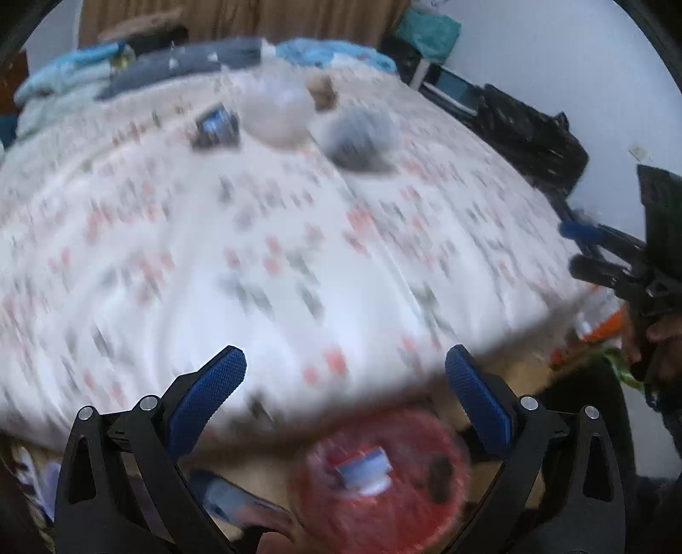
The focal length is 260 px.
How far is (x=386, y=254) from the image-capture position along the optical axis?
0.778 ft

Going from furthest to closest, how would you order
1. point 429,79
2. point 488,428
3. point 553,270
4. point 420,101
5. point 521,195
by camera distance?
1. point 429,79
2. point 420,101
3. point 521,195
4. point 553,270
5. point 488,428

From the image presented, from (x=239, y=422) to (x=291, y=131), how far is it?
1.065 ft

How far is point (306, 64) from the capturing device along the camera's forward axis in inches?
26.23

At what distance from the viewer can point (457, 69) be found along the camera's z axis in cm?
130.4

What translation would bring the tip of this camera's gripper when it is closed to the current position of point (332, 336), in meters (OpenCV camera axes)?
(-0.004, 0.006, 0.051)

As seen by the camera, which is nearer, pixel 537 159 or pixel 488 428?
pixel 488 428

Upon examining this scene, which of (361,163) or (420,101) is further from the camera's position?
(420,101)

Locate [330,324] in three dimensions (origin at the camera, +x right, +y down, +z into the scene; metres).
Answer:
(-0.005, 0.033, 0.187)

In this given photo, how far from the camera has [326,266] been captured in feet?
0.704

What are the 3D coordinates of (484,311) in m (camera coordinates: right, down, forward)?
(0.141, 0.032, 0.226)

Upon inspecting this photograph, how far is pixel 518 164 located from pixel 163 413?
1.567 metres

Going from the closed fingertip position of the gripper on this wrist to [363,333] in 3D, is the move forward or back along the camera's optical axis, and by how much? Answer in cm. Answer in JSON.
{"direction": "forward", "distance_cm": 5.8}

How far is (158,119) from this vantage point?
0.304 meters

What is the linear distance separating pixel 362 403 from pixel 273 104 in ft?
1.091

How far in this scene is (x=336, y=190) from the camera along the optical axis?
0.913 feet

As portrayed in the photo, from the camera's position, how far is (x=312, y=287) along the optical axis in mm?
201

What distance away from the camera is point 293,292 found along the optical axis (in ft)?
0.637

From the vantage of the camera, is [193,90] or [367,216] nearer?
[367,216]

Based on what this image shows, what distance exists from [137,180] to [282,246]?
216mm

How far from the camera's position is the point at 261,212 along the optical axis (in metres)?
0.236

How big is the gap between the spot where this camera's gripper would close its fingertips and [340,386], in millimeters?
51

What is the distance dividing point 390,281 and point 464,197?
0.224 m

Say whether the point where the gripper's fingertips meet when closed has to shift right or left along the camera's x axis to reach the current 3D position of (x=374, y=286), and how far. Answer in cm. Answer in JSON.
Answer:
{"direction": "right", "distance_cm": 3.0}

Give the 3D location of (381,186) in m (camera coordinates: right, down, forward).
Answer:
(0.052, -0.111, 0.303)

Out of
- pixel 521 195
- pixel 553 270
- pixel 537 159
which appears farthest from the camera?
pixel 537 159

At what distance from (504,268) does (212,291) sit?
1.013 ft
